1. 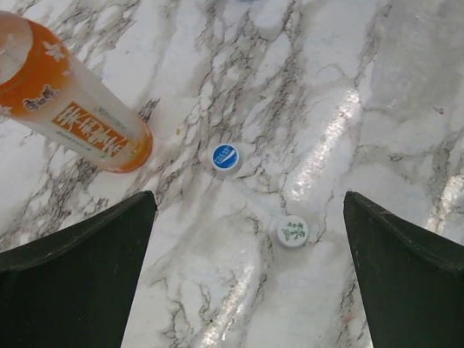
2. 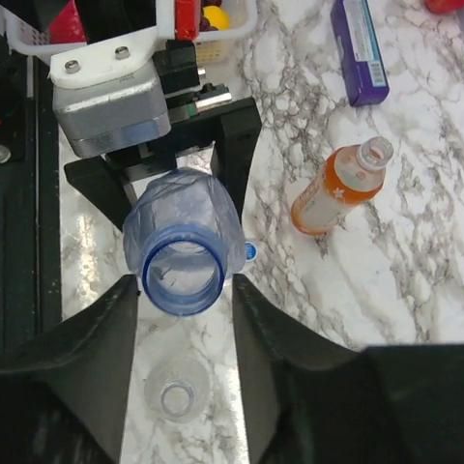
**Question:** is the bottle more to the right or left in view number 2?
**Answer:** right

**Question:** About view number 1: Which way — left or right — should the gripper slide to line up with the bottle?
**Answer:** left

